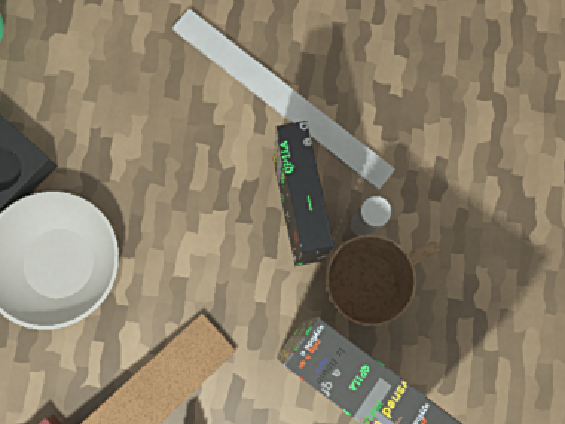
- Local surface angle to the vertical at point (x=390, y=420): 90 degrees
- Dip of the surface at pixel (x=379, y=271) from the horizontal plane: 1 degree
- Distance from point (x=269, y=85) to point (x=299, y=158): 15 centimetres
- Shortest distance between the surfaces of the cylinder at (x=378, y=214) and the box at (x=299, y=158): 3 centimetres
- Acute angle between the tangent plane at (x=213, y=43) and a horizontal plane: 0 degrees
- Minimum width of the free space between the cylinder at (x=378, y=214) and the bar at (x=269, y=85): 2 centimetres
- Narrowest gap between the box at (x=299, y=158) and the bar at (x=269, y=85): 2 centimetres
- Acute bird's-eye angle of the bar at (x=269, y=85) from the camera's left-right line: 39 degrees
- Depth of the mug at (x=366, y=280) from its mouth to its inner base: 6 centimetres
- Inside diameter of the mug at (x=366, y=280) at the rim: 7 centimetres
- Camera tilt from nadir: 8 degrees
